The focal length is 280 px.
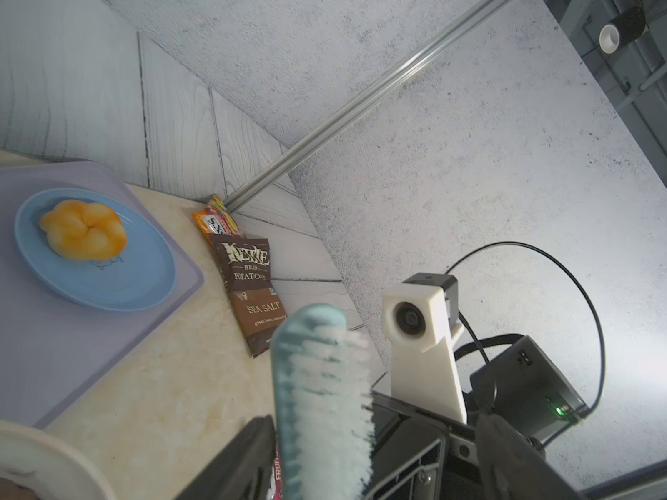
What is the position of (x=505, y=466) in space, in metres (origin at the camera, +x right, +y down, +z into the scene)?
(0.047, 0.055, 0.069)

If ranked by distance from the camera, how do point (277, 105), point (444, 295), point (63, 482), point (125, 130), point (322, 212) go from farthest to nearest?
1. point (322, 212)
2. point (277, 105)
3. point (125, 130)
4. point (63, 482)
5. point (444, 295)

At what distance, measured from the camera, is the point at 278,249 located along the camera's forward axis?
79.1cm

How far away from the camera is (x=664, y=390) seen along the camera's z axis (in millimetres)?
555

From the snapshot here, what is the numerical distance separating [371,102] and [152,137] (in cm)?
44.1

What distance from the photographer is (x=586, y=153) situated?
626mm

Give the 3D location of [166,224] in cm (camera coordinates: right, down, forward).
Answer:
(-32.0, -4.4, 58.9)

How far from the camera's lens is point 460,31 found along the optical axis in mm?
596

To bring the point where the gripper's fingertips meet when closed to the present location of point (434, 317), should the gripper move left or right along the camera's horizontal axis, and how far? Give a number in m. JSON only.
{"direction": "right", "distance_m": 0.039}

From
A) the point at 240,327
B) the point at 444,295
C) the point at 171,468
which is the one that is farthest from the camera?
the point at 240,327

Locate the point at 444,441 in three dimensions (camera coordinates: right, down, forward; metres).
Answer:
(0.058, 0.093, 0.135)

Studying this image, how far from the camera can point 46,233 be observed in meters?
0.400

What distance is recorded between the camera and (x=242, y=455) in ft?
0.246

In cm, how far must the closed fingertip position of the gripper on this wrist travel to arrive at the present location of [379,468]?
5.4

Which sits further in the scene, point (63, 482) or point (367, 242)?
point (367, 242)

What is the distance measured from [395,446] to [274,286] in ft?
1.968

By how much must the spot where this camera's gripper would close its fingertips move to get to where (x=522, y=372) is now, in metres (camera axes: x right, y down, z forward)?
(0.124, 0.028, 0.091)

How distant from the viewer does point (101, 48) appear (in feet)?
1.597

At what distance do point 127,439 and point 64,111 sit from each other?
0.425 metres

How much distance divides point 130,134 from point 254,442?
0.598 metres

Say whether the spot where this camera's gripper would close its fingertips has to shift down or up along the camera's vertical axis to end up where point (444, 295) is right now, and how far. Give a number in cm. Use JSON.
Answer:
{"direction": "up", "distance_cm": 3.2}

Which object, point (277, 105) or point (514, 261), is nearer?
point (514, 261)

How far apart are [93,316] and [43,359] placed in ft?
0.226

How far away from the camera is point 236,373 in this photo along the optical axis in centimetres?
54.7

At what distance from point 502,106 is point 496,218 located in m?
0.273

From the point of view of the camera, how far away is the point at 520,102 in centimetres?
68.1
